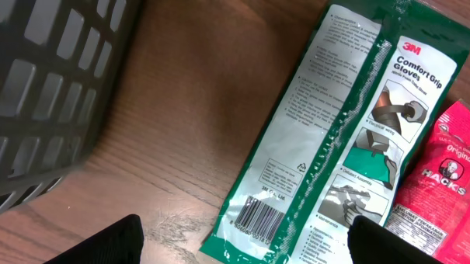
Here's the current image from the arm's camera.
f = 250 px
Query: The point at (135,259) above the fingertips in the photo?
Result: No
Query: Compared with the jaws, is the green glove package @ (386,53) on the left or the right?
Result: Right
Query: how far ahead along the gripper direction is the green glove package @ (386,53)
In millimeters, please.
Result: ~164 mm
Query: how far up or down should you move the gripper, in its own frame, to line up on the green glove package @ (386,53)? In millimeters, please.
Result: Up: 46 mm
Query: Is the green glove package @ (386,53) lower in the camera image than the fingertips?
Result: No
